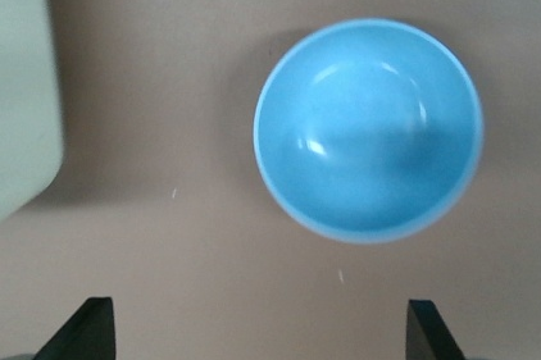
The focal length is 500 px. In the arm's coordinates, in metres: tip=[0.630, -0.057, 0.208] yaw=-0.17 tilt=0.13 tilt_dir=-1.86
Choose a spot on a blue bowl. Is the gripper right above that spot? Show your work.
Blue bowl: pixel (368, 123)
Spot straight below the gripper: (277, 192)
Offset right in the picture ~ 0.060 m
Offset up in the picture ~ 0.036 m
Picture right, in the arm's axes = (cos(yaw), sin(yaw)) = (cos(-0.17), sin(-0.17)) = (0.986, -0.169)
Picture up, in the arm's axes = (-sin(yaw), cos(yaw)) = (0.169, 0.986)
Move = offset right * picture right + offset up * picture up = 0.060 * (0.986, -0.169) + 0.036 * (0.169, 0.986) = (0.065, 0.025) m
Target = tip + move = (0.630, -0.057) + (0.065, 0.025) = (0.695, -0.032) m
Distance to move = sqrt(0.065**2 + 0.025**2) = 0.070 m
Lined up (within 0.02 m)? 0.070 >= 0.02, so no
